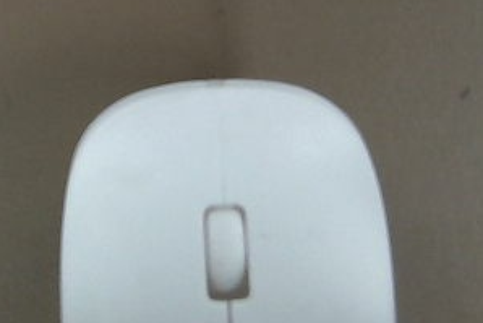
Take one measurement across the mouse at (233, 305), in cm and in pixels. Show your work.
True size ~ 5.9 cm
Endpoints: (62, 305), (393, 305)
Size in the image = 393 - 62 = 331 px
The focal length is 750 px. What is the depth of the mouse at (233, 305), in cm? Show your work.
Distance = focal length * true size / size in the image = 750 * 5.9 / 331 = 13.4 cm
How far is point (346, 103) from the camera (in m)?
0.164
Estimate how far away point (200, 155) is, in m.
0.132
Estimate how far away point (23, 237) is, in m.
0.168
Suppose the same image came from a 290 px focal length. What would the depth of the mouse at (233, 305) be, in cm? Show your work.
Distance = focal length * true size / size in the image = 290 * 5.9 / 331 = 5.2 cm
